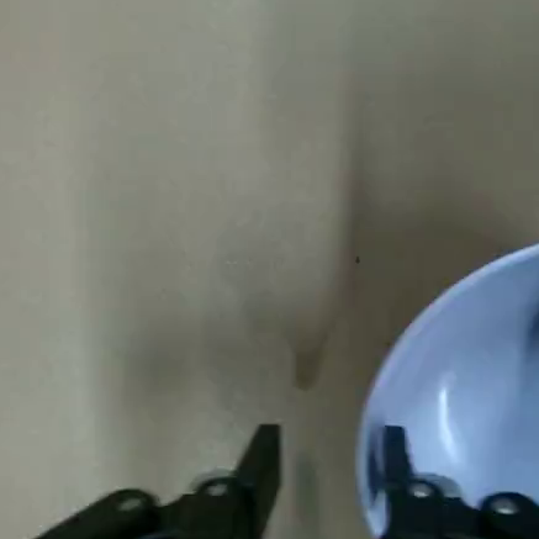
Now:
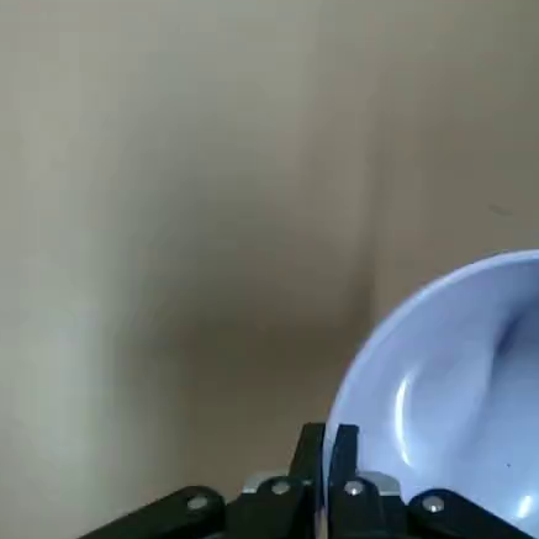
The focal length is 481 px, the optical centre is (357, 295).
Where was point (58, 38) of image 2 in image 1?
out of view
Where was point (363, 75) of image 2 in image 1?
out of view
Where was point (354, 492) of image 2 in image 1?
on the gripper
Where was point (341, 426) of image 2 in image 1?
on the gripper
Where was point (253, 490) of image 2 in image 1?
on the gripper
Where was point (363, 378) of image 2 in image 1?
moved
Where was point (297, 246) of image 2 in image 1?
out of view
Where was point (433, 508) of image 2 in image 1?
on the gripper
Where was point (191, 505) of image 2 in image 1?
on the gripper
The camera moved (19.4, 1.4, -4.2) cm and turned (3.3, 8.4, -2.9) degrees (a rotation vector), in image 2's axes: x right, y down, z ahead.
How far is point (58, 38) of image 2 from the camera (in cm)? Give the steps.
Match in image 1: out of view, so can't triangulate
Depth by eye ≈ 22.3 cm
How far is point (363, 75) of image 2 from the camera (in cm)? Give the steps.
Match in image 1: out of view, so can't triangulate
Depth by eye ≈ 24.7 cm
